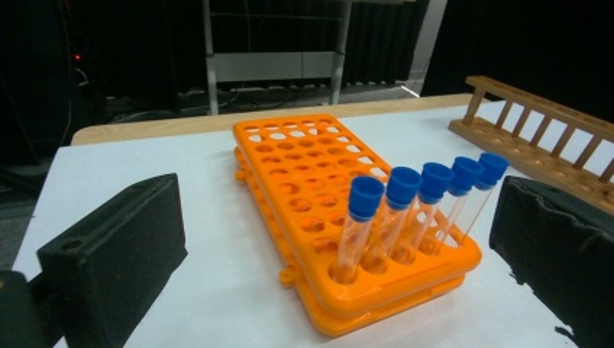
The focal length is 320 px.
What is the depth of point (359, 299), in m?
0.179
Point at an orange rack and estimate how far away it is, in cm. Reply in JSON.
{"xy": [301, 155], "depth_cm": 30.5}
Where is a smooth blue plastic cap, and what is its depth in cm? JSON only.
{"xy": [438, 174], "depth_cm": 17.4}
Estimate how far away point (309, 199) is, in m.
0.248
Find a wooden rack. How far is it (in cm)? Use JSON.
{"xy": [540, 163], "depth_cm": 41.2}
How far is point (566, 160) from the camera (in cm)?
42.1
